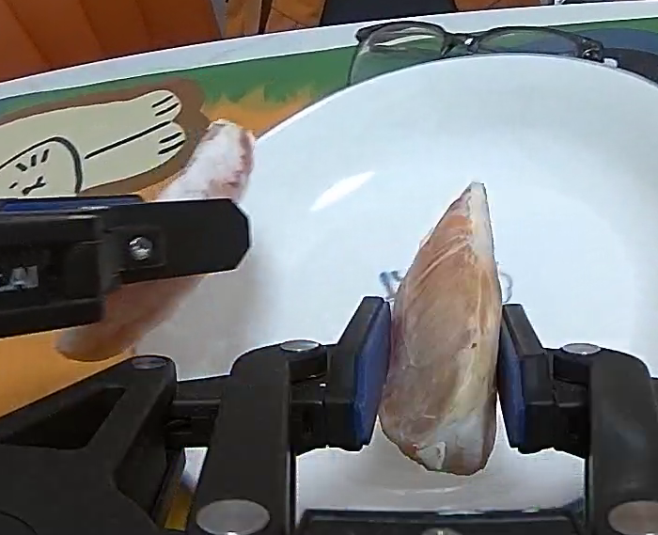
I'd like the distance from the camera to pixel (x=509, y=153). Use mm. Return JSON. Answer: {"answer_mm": 264}
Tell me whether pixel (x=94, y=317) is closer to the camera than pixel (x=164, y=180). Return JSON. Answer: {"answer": true}
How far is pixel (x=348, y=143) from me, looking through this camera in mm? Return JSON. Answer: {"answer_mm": 287}
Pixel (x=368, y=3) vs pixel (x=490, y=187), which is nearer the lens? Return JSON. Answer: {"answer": "pixel (x=490, y=187)"}
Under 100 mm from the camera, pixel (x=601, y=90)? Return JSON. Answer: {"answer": false}
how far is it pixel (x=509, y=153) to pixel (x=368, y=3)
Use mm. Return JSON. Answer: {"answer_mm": 393}
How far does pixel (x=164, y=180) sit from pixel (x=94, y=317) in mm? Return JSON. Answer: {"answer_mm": 260}
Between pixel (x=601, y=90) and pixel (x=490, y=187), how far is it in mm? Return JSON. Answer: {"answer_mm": 57}
